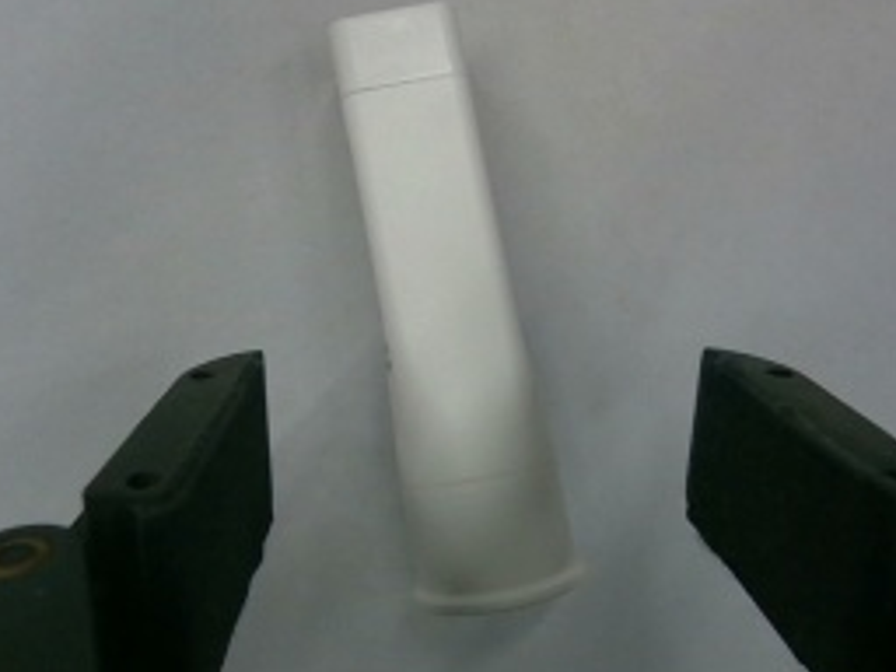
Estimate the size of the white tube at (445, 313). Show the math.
Actual span ≈ 8.9 cm
Edges: (384, 10), (504, 607)
Span in pixels = √((504 - 384)² + (607 - 10)²) = 609 px
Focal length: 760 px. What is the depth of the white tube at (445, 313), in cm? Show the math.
Distance = focal length · actual span / span in pixels = 760 · 8.9 / 609 = 11.1 cm
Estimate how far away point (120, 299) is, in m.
0.130
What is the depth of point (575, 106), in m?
0.133
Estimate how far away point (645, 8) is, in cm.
13.4
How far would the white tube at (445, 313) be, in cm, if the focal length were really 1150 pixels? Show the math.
Distance = focal length · actual span / span in pixels = 1150 · 8.9 / 609 = 16.8 cm
